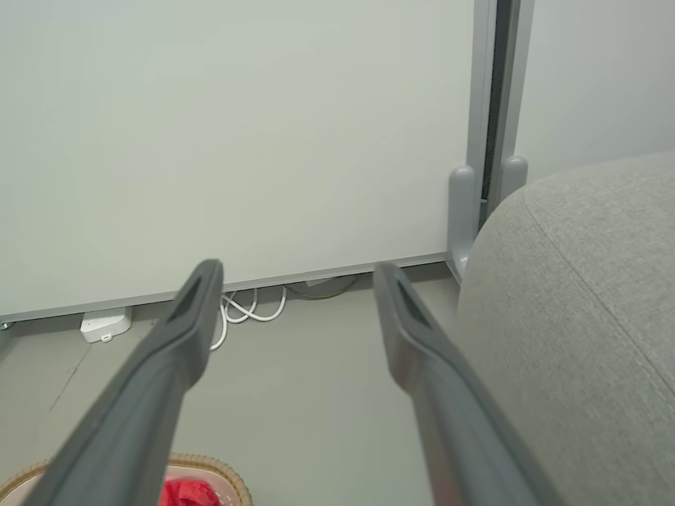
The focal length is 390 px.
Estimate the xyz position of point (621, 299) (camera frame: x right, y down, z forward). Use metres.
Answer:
(0.166, 0.028, 0.236)

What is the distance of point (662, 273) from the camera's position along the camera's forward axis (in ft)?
0.768

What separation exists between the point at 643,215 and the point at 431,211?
0.395 meters

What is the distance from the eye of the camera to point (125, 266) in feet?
2.200

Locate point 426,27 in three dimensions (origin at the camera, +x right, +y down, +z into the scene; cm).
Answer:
(11.4, -29.1, 50.4)

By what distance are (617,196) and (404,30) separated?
341 millimetres

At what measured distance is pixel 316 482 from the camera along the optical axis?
0.488 meters

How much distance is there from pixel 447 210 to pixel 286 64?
34.9cm

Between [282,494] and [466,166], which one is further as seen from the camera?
[466,166]

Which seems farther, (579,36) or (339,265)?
(339,265)

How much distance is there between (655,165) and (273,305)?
0.615m

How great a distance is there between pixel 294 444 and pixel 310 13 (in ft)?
1.885

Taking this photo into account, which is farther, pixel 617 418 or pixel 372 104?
pixel 372 104

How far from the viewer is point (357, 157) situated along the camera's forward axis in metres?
0.595

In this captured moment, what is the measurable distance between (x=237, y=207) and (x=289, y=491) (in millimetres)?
421

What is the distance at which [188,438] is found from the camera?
55.1 centimetres

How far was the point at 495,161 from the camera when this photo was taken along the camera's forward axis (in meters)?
0.633

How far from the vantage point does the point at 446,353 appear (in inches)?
3.07

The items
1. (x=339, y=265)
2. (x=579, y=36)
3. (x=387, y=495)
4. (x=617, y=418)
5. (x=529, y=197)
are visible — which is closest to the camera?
(x=617, y=418)

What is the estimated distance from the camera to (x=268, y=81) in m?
0.519

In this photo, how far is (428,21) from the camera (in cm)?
50.0

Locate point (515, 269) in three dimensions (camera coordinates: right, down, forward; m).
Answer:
(0.141, 0.013, 0.319)

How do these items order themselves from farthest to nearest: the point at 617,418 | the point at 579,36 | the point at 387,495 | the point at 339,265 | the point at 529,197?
the point at 339,265
the point at 579,36
the point at 387,495
the point at 529,197
the point at 617,418
